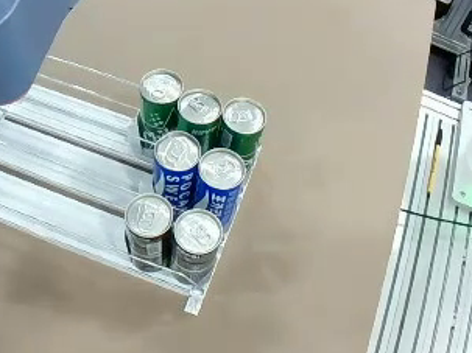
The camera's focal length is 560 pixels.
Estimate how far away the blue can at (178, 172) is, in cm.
60.1
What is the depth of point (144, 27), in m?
0.872
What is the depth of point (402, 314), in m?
0.843
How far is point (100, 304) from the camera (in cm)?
67.0
